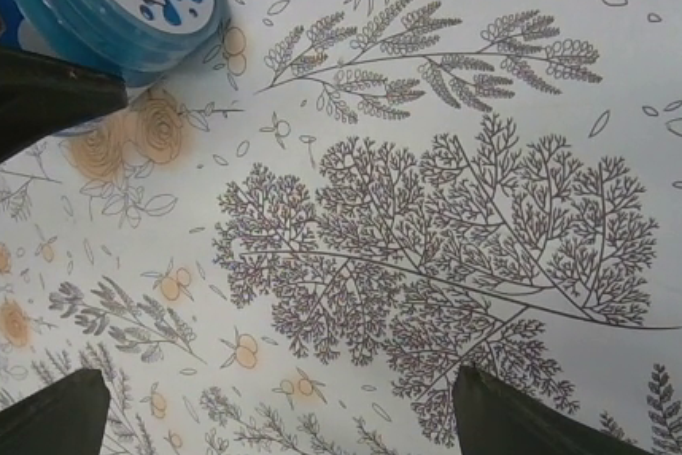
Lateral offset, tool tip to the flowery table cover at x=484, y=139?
Right 2.3 inches.
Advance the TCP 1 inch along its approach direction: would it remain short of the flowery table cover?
Yes.
